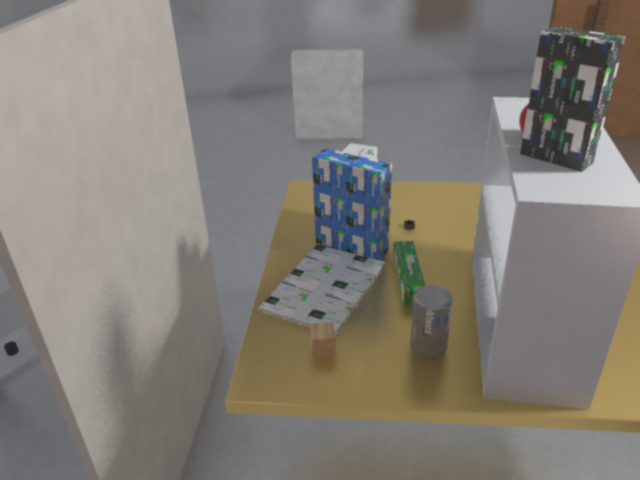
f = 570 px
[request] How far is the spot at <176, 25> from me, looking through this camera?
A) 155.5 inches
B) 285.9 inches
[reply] A)
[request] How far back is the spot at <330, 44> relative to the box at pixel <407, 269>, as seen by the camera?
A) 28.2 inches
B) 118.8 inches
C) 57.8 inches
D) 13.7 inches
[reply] B)
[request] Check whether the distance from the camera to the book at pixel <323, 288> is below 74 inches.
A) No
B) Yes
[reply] B)
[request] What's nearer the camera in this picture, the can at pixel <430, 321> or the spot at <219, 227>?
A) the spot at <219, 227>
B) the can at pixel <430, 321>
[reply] B)
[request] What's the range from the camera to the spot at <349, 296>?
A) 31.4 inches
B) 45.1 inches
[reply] B)
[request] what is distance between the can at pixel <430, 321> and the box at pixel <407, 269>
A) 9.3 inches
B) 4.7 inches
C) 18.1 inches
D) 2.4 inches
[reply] A)
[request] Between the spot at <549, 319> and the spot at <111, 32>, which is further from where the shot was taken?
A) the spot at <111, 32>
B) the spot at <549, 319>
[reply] A)
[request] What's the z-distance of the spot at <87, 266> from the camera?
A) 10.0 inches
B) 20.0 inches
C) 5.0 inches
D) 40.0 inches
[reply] D)
